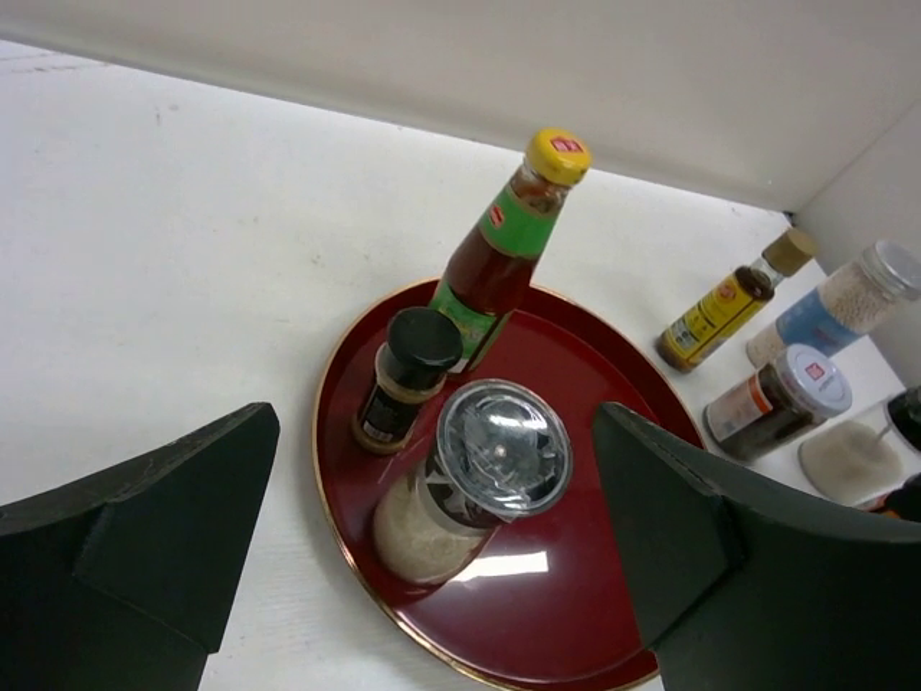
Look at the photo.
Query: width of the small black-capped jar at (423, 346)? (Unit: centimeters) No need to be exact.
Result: 4cm
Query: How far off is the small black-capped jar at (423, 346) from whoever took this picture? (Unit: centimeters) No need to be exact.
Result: 29cm
